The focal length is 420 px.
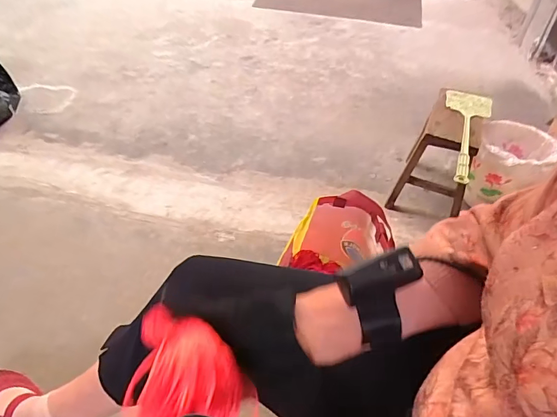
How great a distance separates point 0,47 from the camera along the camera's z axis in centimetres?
202.1

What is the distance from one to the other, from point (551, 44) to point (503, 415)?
2198 mm

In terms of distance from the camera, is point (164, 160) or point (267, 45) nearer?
point (164, 160)

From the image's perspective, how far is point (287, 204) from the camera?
1289 mm

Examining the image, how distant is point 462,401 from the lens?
281 millimetres

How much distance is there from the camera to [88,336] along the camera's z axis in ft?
3.028

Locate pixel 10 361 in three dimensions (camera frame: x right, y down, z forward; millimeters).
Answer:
(-549, 312, 856)

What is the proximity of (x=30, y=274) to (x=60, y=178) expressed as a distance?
1.317ft

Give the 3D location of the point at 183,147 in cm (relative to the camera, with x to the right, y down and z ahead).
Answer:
(-34.1, -21.8, 149.8)

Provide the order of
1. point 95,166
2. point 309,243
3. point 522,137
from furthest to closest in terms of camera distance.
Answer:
point 95,166 → point 522,137 → point 309,243

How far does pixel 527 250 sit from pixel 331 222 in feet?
2.147

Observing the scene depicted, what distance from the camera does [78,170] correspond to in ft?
4.550

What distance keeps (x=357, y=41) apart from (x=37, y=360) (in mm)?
1912

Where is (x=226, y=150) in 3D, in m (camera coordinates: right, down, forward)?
(-0.184, -0.207, 1.494)

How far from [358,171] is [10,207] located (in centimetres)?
108.0

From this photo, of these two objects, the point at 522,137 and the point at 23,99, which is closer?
the point at 522,137

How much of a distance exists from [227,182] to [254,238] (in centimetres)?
28.0

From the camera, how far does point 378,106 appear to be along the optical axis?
5.734 ft

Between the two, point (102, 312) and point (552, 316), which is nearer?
point (552, 316)

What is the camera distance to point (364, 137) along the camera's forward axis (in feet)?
5.147

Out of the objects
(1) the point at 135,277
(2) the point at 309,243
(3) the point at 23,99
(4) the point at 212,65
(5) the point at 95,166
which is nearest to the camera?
(2) the point at 309,243

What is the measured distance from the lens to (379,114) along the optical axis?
1711 mm

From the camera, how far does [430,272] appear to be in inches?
14.29
